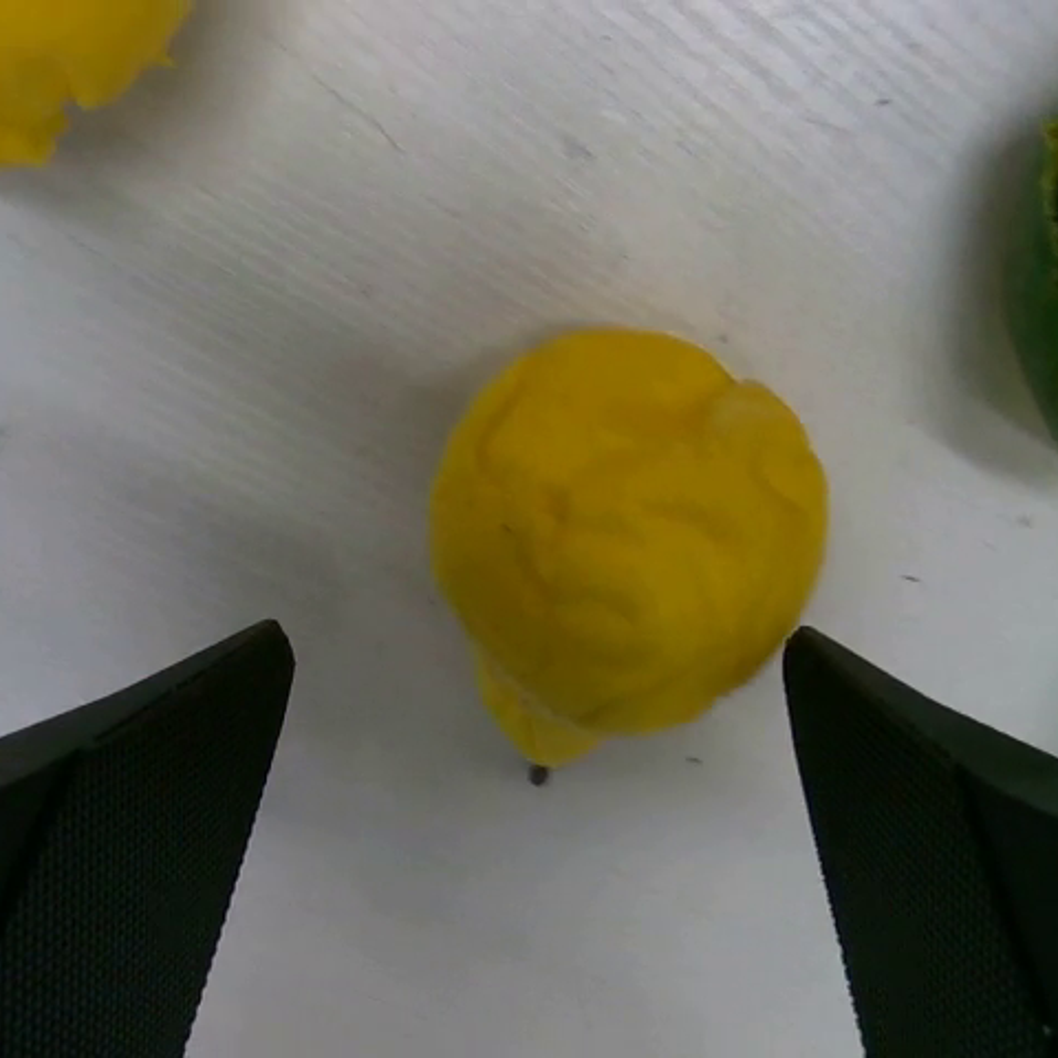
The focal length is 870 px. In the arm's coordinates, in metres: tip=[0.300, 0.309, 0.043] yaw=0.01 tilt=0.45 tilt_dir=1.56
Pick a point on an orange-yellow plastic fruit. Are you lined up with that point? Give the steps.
Orange-yellow plastic fruit: at (627, 519)
Where the gripper would land: (535, 638)
Error right in the picture ≈ 0.014 m
Error up in the picture ≈ 0.029 m
Picture right, in the arm's axes = (cos(yaw), sin(yaw)) = (cos(0.01), sin(0.01)) = (1.000, 0.010)
Picture up, in the arm's axes = (-sin(yaw), cos(yaw)) = (-0.010, 1.000)
Move = error right × picture right + error up × picture up = 0.014 × (1.000, 0.010) + 0.029 × (-0.010, 1.000) = (0.014, 0.029) m
New position = tip + move = (0.300, 0.309) + (0.014, 0.029) = (0.314, 0.338) m
Length of the move = √(0.014² + 0.029²) = 0.032 m
Lined up (within 0.02 m)? 0.032 ≥ 0.02, so no
